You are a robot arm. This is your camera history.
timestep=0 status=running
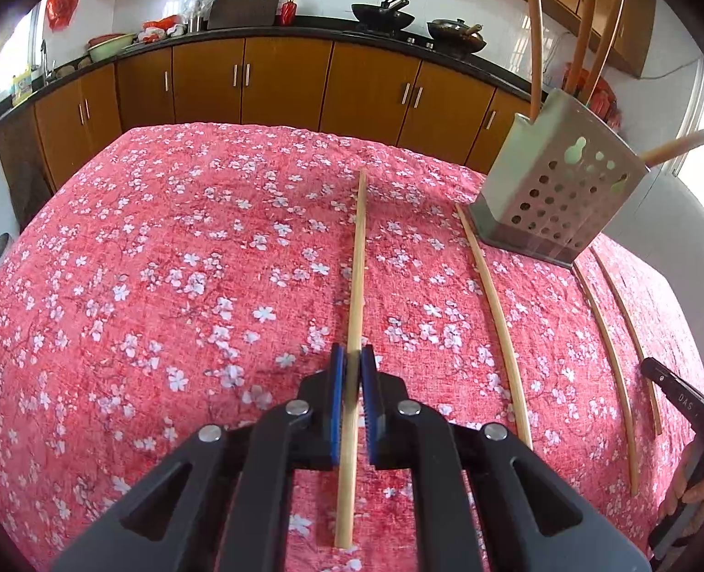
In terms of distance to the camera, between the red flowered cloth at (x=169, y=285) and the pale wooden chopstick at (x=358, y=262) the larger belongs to the pale wooden chopstick.
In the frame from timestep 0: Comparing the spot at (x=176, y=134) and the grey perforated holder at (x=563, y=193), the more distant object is the spot at (x=176, y=134).
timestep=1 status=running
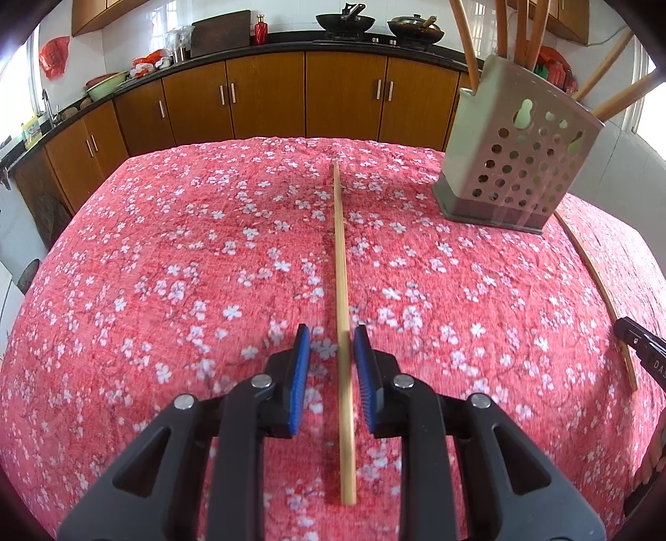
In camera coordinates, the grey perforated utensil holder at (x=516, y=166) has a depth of 15.2 centimeters.
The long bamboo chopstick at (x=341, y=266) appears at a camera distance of 15.9 centimeters.
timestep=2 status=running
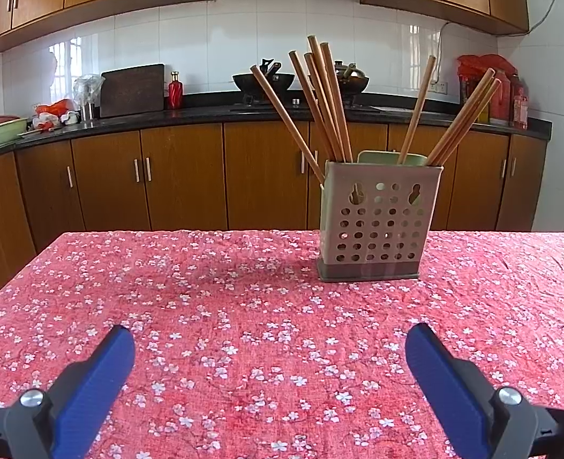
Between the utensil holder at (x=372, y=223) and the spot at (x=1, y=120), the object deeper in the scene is the spot at (x=1, y=120).
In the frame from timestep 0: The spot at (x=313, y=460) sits 6.0 centimeters from the camera.
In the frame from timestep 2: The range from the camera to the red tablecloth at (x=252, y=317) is 32.6 centimeters.
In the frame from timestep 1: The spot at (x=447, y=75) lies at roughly 89.4 centimeters from the camera.
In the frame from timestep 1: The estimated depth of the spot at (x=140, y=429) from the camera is 8.7 centimeters.
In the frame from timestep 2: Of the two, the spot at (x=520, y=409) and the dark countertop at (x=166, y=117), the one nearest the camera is the spot at (x=520, y=409).
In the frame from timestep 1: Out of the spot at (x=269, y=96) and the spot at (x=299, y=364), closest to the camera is the spot at (x=299, y=364).
